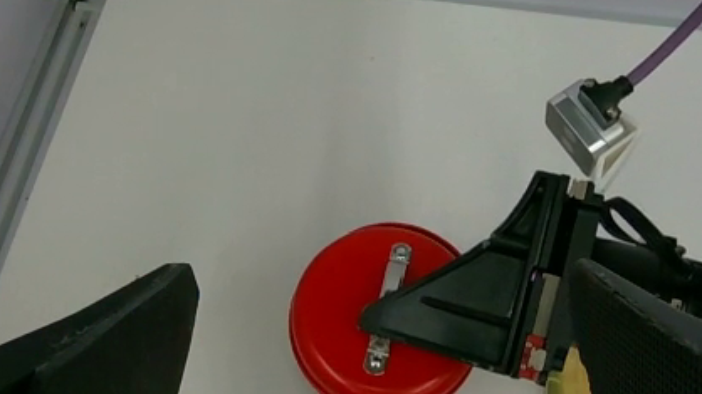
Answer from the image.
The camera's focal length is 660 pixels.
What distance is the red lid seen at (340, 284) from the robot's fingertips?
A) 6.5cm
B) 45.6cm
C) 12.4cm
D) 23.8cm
D) 23.8cm

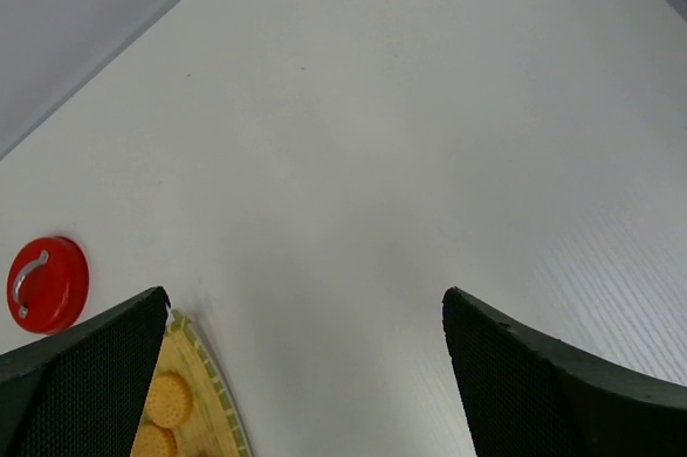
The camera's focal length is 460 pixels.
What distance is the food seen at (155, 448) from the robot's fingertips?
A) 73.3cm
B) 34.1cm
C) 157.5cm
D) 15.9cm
B) 34.1cm

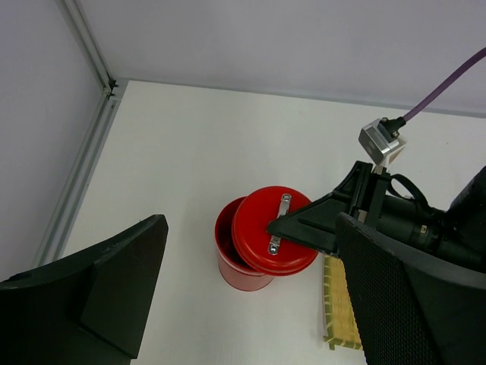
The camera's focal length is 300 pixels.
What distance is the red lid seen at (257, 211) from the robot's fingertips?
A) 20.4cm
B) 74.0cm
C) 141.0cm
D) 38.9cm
A) 20.4cm

